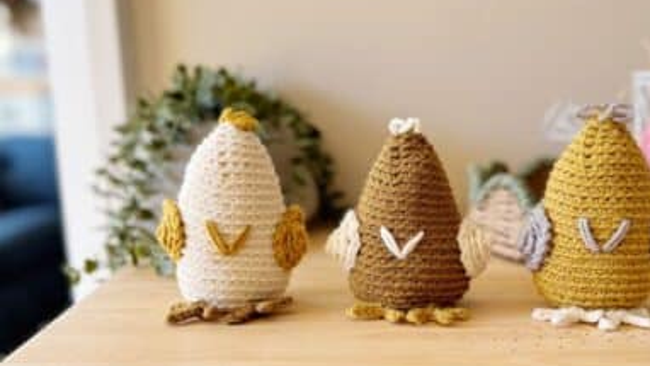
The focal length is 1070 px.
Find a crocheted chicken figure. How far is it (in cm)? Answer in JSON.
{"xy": [599, 228], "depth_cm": 59.0}
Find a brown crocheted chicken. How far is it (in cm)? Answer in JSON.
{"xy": [409, 237], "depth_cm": 60.6}
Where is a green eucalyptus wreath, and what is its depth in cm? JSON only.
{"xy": [174, 137], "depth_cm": 76.9}
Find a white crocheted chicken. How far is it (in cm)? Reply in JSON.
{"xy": [232, 228], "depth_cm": 60.9}
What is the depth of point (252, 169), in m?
0.613
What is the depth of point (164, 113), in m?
0.771
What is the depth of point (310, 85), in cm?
86.6
